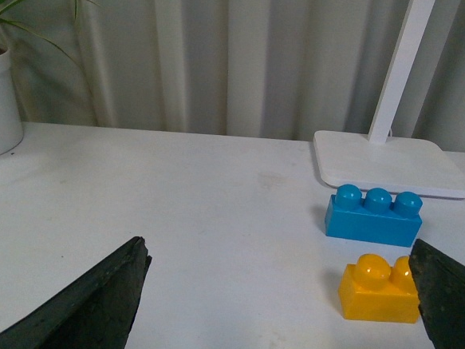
1. Needed: the hand-frame displacement taking the fingertips to the yellow block located at [377, 292]. In cm, please. Number only. Positive means right and down and forward.
[9.6, 13.2, 10.0]
